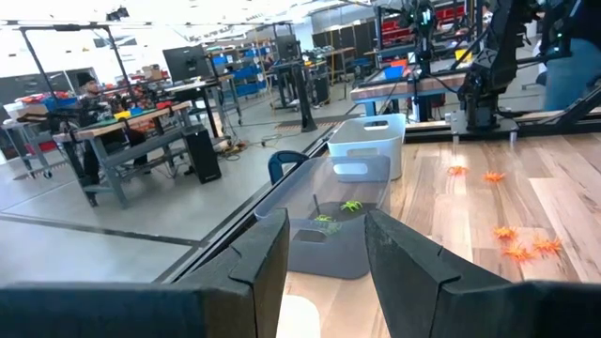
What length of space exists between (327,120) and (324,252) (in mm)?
4569

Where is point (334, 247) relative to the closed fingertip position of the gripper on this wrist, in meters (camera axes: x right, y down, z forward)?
(0.025, 0.063, 0.221)

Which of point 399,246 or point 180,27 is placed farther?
point 180,27

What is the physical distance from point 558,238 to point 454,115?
0.476 metres

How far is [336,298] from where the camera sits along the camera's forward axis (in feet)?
1.062

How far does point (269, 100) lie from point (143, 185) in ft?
9.247

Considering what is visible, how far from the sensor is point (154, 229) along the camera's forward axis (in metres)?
2.565

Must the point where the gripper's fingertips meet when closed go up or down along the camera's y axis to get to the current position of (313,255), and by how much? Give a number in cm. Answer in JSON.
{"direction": "down", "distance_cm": 7.8}

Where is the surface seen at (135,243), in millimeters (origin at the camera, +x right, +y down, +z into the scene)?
(-1327, 571, 2400)

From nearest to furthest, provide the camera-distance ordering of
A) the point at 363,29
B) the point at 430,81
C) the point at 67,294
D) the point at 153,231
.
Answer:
the point at 67,294
the point at 430,81
the point at 153,231
the point at 363,29

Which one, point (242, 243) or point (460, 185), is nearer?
point (242, 243)

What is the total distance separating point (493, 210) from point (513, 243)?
0.248 feet

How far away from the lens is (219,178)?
3.472 m

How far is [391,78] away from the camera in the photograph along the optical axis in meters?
1.870

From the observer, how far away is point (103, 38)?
137.98 inches

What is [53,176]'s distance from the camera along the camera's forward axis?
14.980ft

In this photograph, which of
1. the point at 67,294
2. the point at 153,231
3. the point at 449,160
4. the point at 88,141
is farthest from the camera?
the point at 88,141

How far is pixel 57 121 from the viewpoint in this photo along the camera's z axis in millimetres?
3098

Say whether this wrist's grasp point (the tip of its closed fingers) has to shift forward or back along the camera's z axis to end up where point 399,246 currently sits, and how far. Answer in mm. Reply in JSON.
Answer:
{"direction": "back", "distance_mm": 32}

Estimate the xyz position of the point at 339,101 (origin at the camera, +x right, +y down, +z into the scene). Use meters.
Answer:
(0.700, -1.331, 5.790)

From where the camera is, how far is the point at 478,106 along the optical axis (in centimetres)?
64.7

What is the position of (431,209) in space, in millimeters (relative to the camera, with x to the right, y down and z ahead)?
(190, 56, 447)

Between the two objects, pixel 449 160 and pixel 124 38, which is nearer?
pixel 449 160

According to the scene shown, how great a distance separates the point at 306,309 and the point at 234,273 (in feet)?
0.934

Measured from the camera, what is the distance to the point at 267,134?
15.840 feet

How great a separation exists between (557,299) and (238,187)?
3154 millimetres

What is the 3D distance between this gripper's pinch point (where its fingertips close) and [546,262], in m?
0.325
